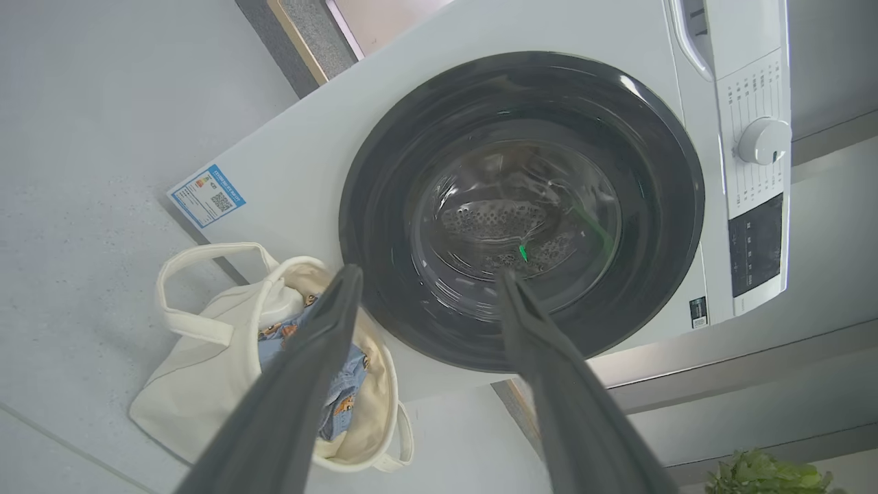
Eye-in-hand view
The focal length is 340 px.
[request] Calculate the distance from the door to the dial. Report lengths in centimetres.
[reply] 13.5
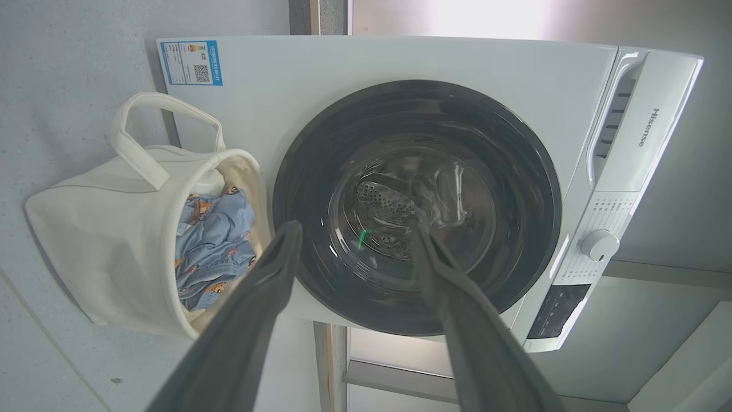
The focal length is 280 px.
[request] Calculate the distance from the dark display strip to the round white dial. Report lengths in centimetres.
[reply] 17.9
